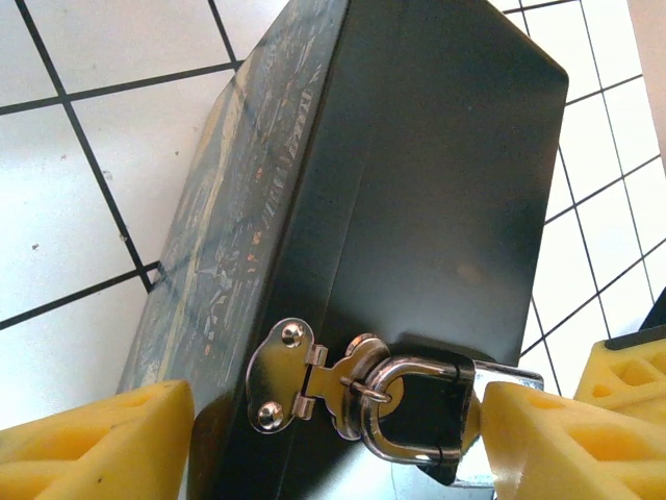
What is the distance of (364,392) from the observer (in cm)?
8.8

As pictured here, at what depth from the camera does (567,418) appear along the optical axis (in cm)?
7.2

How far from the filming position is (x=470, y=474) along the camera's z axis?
97mm

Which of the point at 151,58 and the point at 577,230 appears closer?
the point at 151,58

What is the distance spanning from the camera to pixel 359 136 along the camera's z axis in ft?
0.313

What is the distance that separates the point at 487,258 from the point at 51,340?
219 mm

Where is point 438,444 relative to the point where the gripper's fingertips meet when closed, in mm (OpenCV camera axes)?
(24, 10, 1)

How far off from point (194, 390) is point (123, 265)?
0.158 metres

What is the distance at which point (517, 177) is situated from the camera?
0.406ft

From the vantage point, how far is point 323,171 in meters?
0.089

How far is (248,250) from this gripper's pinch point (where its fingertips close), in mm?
41

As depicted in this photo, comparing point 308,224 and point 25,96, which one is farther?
point 25,96

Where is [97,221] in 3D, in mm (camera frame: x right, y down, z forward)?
(-128, -17, 224)

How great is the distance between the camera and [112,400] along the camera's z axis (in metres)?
0.080

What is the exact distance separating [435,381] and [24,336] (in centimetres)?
21.4

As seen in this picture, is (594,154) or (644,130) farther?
(644,130)

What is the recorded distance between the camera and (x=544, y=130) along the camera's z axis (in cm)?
13.0

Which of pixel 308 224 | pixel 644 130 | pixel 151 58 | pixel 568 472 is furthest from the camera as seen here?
pixel 644 130

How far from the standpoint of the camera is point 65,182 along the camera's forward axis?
218 millimetres

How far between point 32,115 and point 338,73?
198mm

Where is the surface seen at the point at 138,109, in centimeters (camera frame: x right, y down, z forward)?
(-11.1, -8.2, 23.5)

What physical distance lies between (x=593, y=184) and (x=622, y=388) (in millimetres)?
390

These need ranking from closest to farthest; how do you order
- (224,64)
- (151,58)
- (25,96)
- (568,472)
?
(568,472) < (25,96) < (151,58) < (224,64)

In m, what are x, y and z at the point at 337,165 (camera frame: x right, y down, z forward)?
(0.001, -0.019, 0.092)

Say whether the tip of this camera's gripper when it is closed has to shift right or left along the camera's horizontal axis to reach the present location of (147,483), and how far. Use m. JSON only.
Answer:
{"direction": "left", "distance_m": 0.035}

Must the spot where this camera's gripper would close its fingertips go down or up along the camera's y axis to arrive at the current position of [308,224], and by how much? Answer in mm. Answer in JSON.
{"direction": "up", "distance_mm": 40}

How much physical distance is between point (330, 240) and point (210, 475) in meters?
0.052
